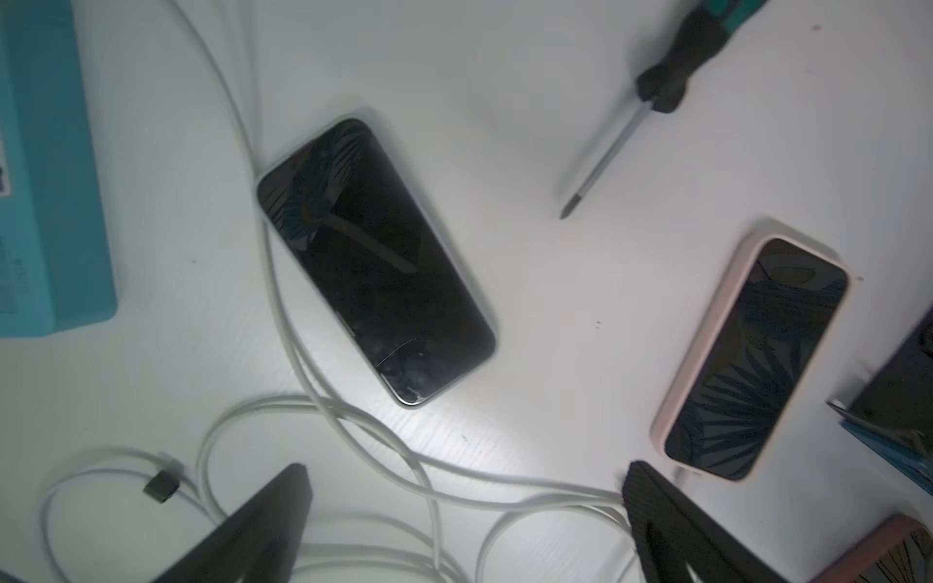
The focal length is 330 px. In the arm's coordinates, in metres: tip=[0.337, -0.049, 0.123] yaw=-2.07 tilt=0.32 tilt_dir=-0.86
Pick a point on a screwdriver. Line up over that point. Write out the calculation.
Screwdriver: at (707, 27)
Where the gripper would land: (446, 351)
Error right in the image ≈ 0.129 m
Error up in the image ≈ 0.157 m
Image right, in the arm's axes = (cos(yaw), sin(yaw)) = (cos(-2.07), sin(-2.07)) = (-0.479, -0.878)
Image up, in the arm's axes = (-sin(yaw), cos(yaw)) = (0.878, -0.479)
Move = error right × image right + error up × image up = 0.129 × (-0.479, -0.878) + 0.157 × (0.878, -0.479) = (0.076, -0.188) m
Goal = tip + move = (0.337, -0.049) + (0.076, -0.188) = (0.413, -0.237) m
Distance to move = √(0.076² + (-0.188)²) = 0.203 m
Lined up already (within 0.02 m)? 0.203 ≥ 0.02, so no
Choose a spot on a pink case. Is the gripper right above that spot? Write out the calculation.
Pink case: at (750, 248)
Where the gripper would land: (446, 351)
Error right in the image ≈ 0.190 m
Error up in the image ≈ 0.056 m
Image right, in the arm's axes = (cos(yaw), sin(yaw)) = (cos(-2.07), sin(-2.07)) = (-0.479, -0.878)
Image up, in the arm's axes = (-sin(yaw), cos(yaw)) = (0.878, -0.479)
Move = error right × image right + error up × image up = 0.190 × (-0.479, -0.878) + 0.056 × (0.878, -0.479) = (-0.042, -0.194) m
Goal = tip + move = (0.337, -0.049) + (-0.042, -0.194) = (0.295, -0.243) m
Distance to move = √((-0.042)² + (-0.194)²) = 0.198 m
Lined up (within 0.02 m)? 0.198 ≥ 0.02, so no
